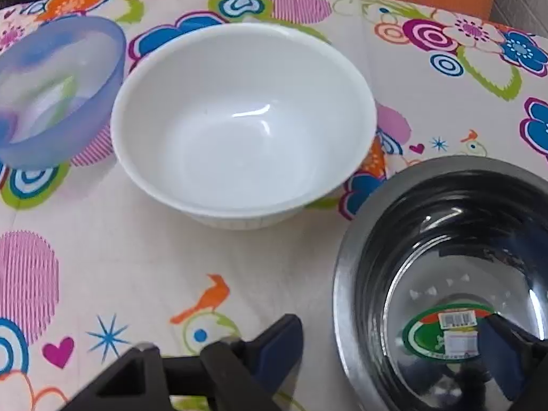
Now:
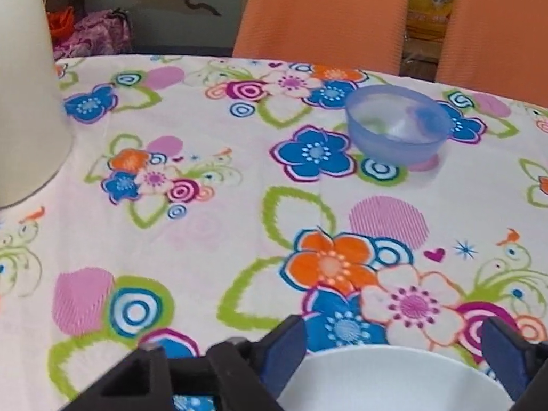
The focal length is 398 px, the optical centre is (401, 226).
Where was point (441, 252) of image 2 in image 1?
[68, 345]
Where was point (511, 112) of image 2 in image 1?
[331, 13]
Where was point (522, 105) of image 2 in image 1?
[362, 1]
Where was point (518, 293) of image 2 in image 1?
out of view
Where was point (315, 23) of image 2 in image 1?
out of view
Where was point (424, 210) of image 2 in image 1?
[64, 252]
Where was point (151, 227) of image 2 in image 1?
out of view
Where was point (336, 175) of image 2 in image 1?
out of view
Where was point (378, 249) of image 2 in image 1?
out of view
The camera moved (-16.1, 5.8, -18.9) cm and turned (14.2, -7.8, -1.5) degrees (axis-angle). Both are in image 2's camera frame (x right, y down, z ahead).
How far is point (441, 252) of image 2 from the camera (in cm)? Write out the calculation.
In image 1: (68, 345)
Lens distortion: too large to triangulate
Depth ≈ 31.2 cm
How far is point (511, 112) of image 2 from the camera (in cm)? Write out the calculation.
In image 1: (331, 13)
Lens distortion: too large to triangulate
Depth ≈ 51.2 cm
